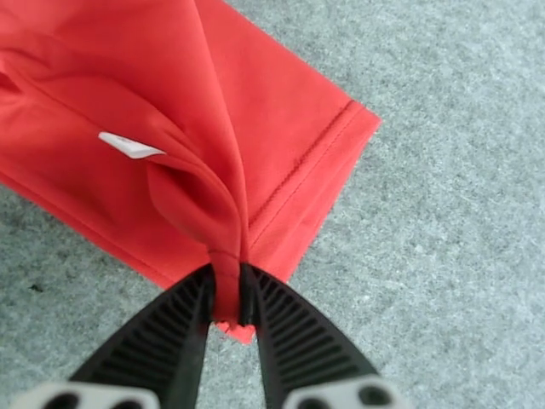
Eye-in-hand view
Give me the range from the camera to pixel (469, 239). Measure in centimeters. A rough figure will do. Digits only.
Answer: 22
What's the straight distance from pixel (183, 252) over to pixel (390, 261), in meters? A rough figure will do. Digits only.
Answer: 0.12
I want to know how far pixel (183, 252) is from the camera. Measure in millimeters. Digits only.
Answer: 153
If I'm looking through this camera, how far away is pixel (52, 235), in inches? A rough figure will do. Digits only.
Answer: 7
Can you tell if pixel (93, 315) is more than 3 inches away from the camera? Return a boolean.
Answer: true
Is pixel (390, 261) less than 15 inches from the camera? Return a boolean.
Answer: true
